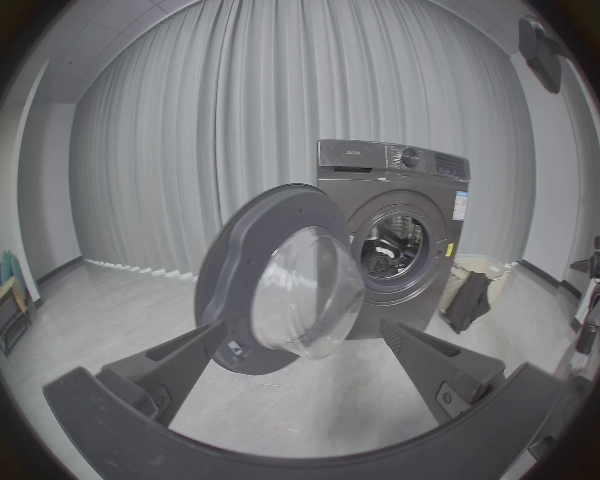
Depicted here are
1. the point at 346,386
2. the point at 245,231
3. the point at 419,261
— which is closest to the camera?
the point at 245,231

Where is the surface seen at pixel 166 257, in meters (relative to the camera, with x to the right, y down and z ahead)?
(-1.229, 0.166, 1.232)

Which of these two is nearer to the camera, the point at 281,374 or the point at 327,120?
the point at 281,374

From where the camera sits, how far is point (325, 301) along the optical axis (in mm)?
297

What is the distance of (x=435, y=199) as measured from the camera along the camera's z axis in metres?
0.471

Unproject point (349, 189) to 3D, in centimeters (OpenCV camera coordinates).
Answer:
(16.1, -16.1, 50.1)

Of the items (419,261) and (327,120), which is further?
(327,120)

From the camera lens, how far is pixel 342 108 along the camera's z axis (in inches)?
32.93

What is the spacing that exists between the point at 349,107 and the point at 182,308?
5.760ft

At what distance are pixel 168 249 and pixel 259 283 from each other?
1.473m

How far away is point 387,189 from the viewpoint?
0.484 m

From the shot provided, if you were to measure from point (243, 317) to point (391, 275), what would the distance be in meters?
0.691

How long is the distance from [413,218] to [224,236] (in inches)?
25.26

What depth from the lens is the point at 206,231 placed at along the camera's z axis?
1119mm

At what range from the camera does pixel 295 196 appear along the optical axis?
11.22 inches

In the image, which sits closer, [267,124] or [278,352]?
[278,352]

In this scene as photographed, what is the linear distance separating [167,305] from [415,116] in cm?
220.4

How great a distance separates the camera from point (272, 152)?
95.1 cm

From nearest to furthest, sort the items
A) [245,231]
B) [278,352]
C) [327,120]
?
[245,231] < [278,352] < [327,120]

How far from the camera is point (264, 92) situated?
0.821 meters

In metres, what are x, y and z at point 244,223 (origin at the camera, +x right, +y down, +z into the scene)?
(-0.081, -0.023, 0.230)

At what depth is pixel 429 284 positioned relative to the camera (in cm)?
57.3

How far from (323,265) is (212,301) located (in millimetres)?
209
